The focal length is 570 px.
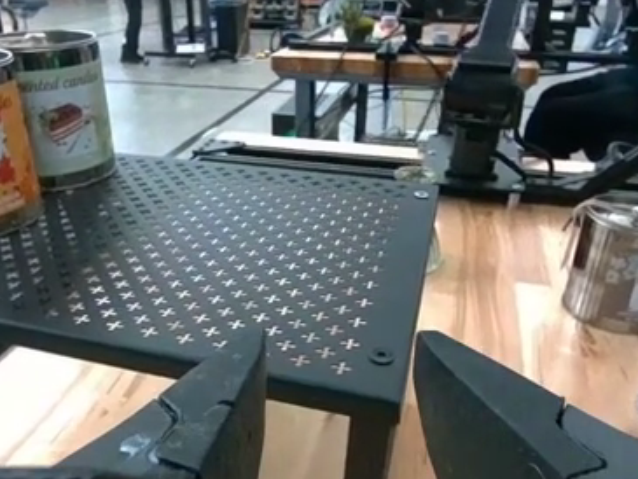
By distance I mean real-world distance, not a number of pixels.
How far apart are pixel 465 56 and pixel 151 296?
0.58 metres

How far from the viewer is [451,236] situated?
2.146ft

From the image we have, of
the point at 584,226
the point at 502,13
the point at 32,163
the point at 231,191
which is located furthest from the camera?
the point at 502,13

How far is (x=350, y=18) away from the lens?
87.17 inches

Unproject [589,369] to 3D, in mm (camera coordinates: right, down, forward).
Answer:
(205, 99, 434)

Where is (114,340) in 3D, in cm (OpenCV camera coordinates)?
(-8.2, 4.0, 22.2)

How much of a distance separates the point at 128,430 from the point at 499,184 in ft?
2.41

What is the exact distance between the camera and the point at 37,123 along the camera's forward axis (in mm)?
350

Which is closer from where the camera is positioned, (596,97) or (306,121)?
(596,97)

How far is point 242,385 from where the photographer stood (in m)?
0.08

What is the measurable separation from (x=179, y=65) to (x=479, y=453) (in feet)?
18.19

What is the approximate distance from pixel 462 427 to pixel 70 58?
1.148 feet

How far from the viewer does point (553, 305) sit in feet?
1.71

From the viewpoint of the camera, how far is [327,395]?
8.00 inches

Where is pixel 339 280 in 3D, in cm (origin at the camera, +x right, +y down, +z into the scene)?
(1.0, 2.0, 27.3)

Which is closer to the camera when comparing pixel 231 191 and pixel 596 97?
pixel 231 191

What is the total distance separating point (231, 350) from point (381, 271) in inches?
7.55

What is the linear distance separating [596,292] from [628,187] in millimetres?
330

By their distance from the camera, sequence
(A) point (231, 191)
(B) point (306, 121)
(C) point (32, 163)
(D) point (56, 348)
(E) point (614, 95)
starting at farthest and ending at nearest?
1. (B) point (306, 121)
2. (E) point (614, 95)
3. (A) point (231, 191)
4. (C) point (32, 163)
5. (D) point (56, 348)

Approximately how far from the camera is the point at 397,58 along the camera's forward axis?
2.04m

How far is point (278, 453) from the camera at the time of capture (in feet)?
1.15

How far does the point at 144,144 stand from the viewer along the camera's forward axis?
3232mm

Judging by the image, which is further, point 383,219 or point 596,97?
point 596,97
